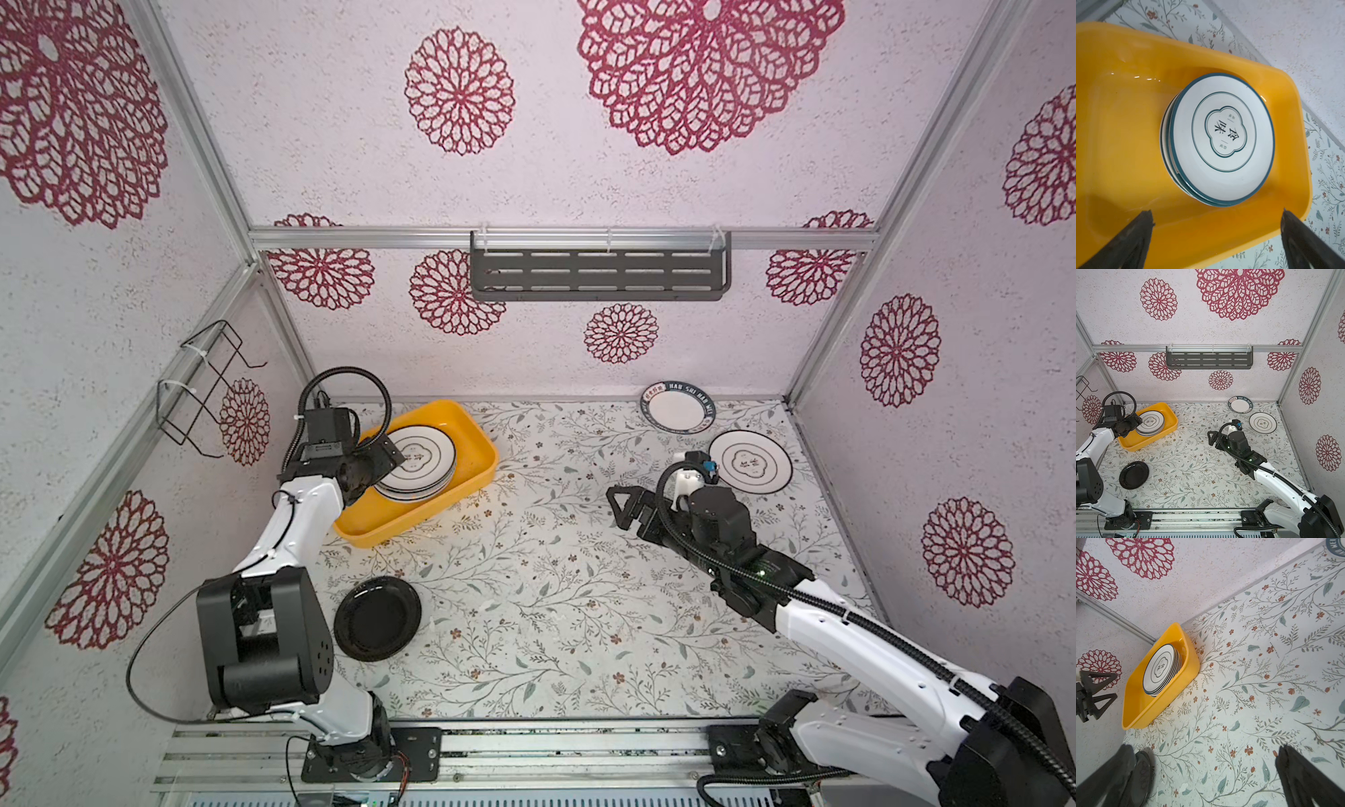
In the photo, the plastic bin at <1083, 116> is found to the left of the gripper.
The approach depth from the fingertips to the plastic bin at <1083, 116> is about 11.2cm.
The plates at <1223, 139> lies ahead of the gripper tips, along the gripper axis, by 14.0cm.
